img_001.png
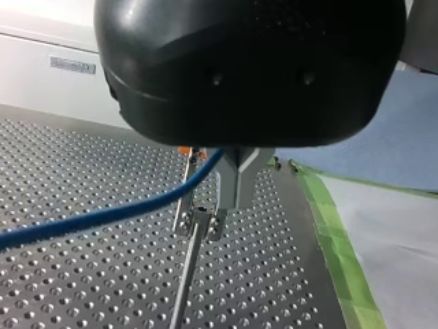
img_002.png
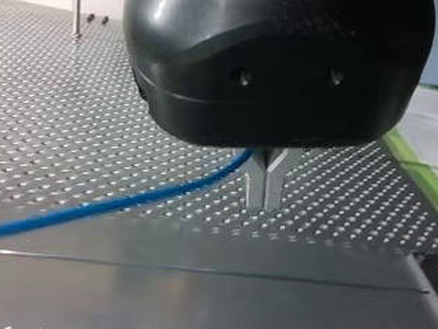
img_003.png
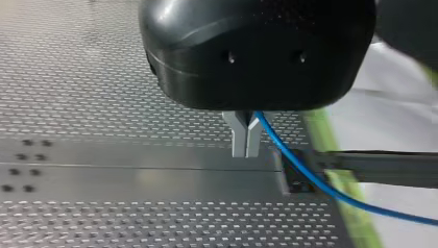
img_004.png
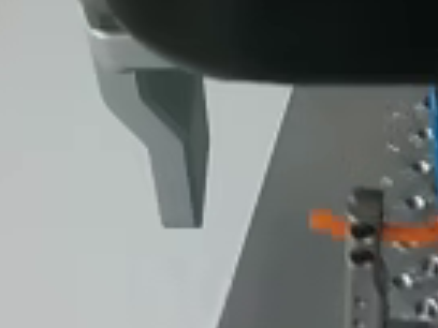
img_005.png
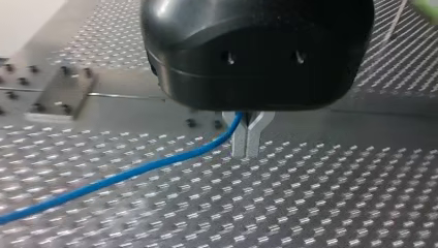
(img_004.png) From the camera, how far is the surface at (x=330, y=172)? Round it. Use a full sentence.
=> Measured from the camera, the surface at (x=330, y=172) is 16 inches away.
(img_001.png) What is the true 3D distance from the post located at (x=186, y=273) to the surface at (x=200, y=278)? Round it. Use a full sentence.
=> Measured in 3D, the distance from the post located at (x=186, y=273) to the surface at (x=200, y=278) is 5 inches.
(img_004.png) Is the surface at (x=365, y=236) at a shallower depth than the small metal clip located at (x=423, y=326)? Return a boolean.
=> true
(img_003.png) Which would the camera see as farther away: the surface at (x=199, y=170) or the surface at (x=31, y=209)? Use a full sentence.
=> When the surface at (x=199, y=170) and the surface at (x=31, y=209) are compared by camera distance, the farther is the surface at (x=199, y=170).
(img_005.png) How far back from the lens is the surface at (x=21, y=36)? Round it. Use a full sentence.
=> The range from the camera to the surface at (x=21, y=36) is 21 inches.
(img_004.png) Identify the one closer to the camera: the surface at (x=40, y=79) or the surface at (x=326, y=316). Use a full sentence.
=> The nearer to the camera, of the surface at (x=40, y=79) and the surface at (x=326, y=316), is the surface at (x=326, y=316).
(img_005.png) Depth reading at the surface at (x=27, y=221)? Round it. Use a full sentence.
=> The range from the camera to the surface at (x=27, y=221) is 10 inches.
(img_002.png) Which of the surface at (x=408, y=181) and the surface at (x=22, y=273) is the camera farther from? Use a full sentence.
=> Given the surface at (x=408, y=181) and the surface at (x=22, y=273), the farther one from the lens is the surface at (x=408, y=181).
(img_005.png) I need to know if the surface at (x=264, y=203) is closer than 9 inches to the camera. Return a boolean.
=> false
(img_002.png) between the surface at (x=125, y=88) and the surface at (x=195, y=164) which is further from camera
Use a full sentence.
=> Of the surface at (x=125, y=88) and the surface at (x=195, y=164), the more distant from the viewpoint is the surface at (x=125, y=88).
